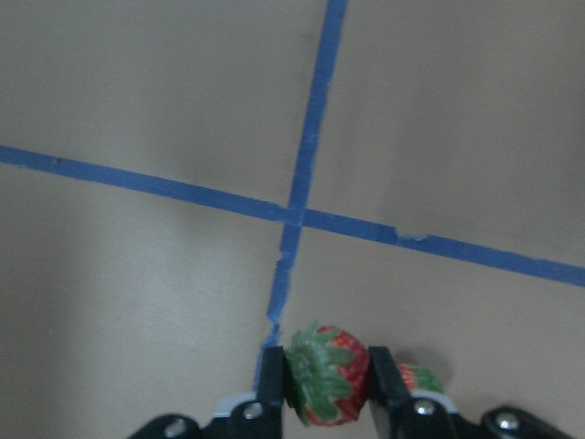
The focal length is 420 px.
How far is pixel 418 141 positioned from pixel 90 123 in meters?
0.176

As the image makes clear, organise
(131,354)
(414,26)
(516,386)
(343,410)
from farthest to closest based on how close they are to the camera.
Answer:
1. (131,354)
2. (516,386)
3. (414,26)
4. (343,410)

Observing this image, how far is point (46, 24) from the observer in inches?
8.95

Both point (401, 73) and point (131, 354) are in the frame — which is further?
point (131, 354)

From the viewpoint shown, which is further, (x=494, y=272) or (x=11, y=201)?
(x=11, y=201)

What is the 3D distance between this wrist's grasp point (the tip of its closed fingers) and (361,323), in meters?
0.079

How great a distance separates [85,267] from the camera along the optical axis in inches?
9.75

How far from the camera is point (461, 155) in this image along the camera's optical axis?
215mm

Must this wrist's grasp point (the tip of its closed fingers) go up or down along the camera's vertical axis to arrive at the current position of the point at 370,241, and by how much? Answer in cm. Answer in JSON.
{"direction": "up", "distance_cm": 4.6}

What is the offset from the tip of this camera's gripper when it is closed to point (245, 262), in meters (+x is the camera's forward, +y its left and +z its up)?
(0.076, 0.039, 0.034)

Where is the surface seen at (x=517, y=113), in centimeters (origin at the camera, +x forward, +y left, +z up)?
(20.8, -11.0, 5.3)

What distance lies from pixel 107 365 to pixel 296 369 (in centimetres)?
16.9

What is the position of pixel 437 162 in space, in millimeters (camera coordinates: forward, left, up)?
(216, -73, 30)

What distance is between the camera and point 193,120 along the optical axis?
0.744ft

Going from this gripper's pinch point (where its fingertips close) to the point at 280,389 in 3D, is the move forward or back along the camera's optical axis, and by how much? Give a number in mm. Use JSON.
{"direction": "back", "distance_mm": 33}

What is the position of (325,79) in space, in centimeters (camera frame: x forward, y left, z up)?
(21.6, -1.6, 7.2)

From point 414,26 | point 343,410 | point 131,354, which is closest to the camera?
point 343,410

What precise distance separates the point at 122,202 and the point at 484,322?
209 millimetres

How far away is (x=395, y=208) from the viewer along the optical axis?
0.730 feet

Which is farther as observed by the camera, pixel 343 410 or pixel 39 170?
pixel 39 170

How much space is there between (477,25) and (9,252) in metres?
0.286

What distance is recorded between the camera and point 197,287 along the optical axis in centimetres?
24.2

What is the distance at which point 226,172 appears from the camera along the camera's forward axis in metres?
0.229

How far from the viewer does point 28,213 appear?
0.246m

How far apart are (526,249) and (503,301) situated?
0.030m

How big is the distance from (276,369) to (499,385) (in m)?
0.156

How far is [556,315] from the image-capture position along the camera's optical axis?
0.222 meters
